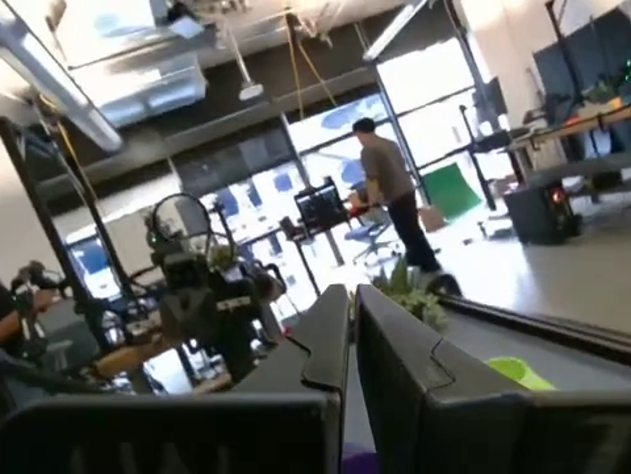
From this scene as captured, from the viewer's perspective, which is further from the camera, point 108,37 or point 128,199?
point 128,199

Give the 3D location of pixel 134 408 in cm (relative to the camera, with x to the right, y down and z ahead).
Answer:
(-1.5, 1.4, 3.5)

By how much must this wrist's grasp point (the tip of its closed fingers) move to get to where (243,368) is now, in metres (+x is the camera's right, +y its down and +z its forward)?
(-0.137, 0.212, 0.643)

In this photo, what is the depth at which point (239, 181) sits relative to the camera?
4.369 meters

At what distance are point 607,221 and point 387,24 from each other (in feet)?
9.805

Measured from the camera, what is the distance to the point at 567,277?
2429 mm

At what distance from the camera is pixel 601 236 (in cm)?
276.0

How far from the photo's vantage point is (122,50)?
3606 millimetres

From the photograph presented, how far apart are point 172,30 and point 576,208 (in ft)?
12.049

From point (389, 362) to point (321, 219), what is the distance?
393.3 cm

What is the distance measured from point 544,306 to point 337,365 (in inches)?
98.82

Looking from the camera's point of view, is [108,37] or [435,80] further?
[435,80]

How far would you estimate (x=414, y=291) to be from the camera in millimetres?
676

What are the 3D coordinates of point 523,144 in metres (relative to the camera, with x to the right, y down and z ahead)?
(1.751, -0.778, 3.556)

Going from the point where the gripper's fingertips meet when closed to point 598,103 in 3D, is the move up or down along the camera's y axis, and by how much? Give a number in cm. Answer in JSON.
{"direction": "up", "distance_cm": 100.3}

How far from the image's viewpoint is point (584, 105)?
3211 mm

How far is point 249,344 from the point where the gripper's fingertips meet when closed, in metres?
0.684

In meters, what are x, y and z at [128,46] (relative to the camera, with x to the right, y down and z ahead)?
(-1.590, -1.613, 3.595)

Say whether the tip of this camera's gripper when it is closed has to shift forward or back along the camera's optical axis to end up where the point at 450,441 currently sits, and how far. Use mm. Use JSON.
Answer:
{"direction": "back", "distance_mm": 57}

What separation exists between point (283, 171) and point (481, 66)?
7.066 ft

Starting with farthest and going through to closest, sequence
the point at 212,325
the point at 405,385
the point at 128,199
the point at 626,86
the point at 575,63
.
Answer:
the point at 128,199
the point at 575,63
the point at 626,86
the point at 212,325
the point at 405,385

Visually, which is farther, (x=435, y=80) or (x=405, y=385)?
(x=435, y=80)

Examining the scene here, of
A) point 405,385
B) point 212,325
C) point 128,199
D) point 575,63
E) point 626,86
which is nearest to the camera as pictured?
point 405,385

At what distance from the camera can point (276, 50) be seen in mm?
4501

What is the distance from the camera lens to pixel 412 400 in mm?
65

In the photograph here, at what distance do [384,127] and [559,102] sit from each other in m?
1.650

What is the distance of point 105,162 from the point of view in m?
4.165
